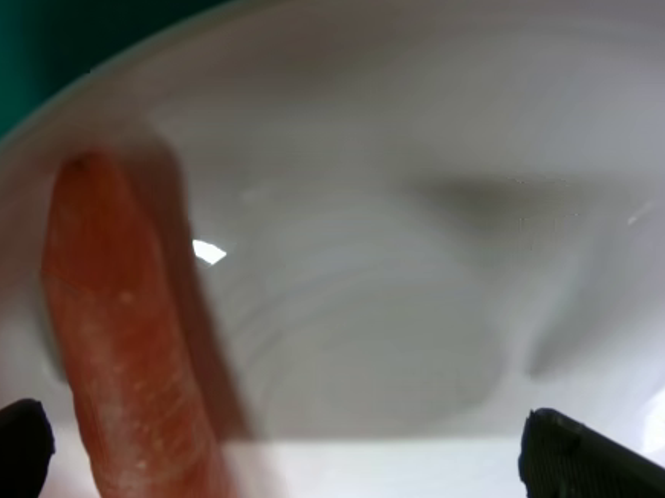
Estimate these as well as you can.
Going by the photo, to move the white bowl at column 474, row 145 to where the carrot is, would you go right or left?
Left.
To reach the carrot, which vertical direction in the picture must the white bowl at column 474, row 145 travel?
Down.
